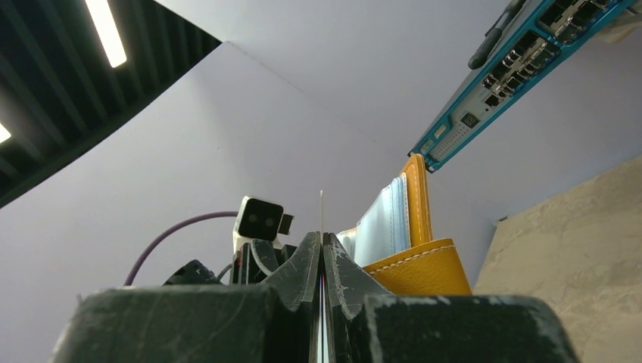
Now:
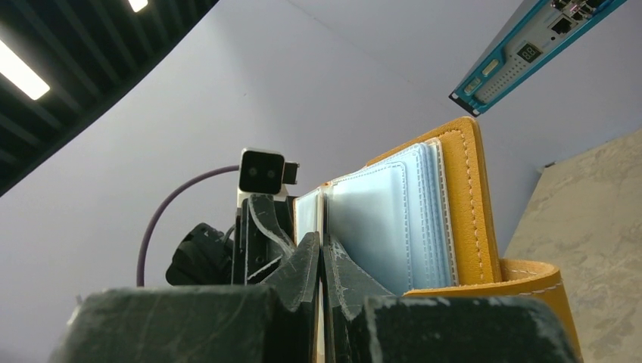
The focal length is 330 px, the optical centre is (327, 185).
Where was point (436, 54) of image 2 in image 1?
[397, 118]
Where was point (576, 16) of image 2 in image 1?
[501, 94]
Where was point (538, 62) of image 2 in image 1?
[478, 128]
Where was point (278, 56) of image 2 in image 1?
[252, 114]
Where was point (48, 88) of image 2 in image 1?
[9, 136]
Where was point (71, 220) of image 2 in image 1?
[20, 272]
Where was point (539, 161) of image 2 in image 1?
[493, 215]
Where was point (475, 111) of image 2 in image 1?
[430, 168]
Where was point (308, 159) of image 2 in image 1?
hidden
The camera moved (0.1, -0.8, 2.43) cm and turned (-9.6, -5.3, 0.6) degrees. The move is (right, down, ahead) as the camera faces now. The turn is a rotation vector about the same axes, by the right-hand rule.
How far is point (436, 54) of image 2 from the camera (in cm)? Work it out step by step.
In image 1: (397, 118)
Lens distortion: small
Corrected for the turn = (397, 118) rotated by (9.6, 5.3, -0.6) degrees = (433, 54)
Shift in x = 433 - 436 = -3 px, too small to triangulate
Depth: about 71.9 cm
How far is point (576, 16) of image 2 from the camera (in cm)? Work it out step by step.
In image 1: (501, 94)
Lens distortion: small
Corrected for the turn = (501, 94) rotated by (9.6, 5.3, -0.6) degrees = (554, 21)
Shift in x = 554 - 576 = -22 px
Pixels from centre = 554 - 327 = 227 px
Depth = (focal length * move right - pixels from centre * move ahead) / shift = (330 * 0.1 - 227 * 2.43) / (-22) = (33 - 551.61) / (-22) = -518.61 / (-22) = 23.6 cm
